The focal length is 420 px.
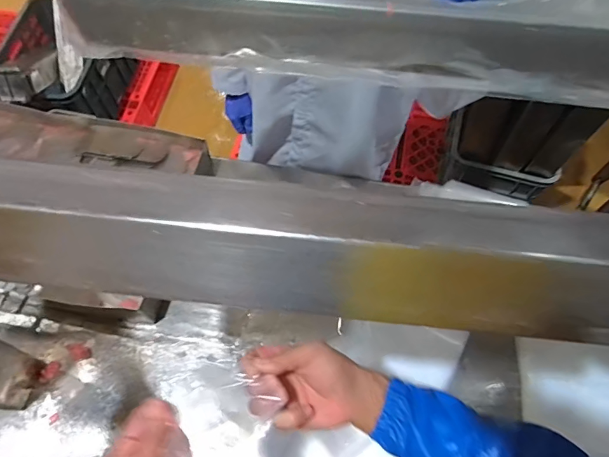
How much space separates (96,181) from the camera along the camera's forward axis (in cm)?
36.1

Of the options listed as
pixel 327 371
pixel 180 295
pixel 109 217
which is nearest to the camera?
pixel 109 217

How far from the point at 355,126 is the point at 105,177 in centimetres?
59.7

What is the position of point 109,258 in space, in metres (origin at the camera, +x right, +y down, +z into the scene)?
(-0.148, 0.024, 0.332)

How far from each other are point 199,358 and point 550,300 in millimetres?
664

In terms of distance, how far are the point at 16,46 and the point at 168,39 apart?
1.57 m

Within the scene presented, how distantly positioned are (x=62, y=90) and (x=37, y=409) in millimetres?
1263

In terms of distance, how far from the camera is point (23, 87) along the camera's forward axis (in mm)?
1398

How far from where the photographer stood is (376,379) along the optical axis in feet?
1.49

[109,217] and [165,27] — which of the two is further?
[165,27]

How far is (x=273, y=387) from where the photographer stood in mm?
432

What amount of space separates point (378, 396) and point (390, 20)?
1.261 feet

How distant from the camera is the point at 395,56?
466 millimetres

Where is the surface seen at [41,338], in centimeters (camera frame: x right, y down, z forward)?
(-50.5, 21.4, 83.8)

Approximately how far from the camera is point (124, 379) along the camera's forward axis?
78.0 cm

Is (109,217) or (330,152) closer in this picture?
(109,217)

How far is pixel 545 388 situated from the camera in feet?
2.35

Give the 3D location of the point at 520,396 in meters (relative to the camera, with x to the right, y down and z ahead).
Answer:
(0.391, 0.304, 0.729)

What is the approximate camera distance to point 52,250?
33.8 centimetres

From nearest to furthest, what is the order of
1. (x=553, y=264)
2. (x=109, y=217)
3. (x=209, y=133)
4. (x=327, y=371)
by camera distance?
(x=553, y=264)
(x=109, y=217)
(x=327, y=371)
(x=209, y=133)

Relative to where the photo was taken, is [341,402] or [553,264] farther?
[341,402]

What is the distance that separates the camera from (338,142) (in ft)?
3.05

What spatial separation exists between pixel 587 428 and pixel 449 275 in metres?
0.62
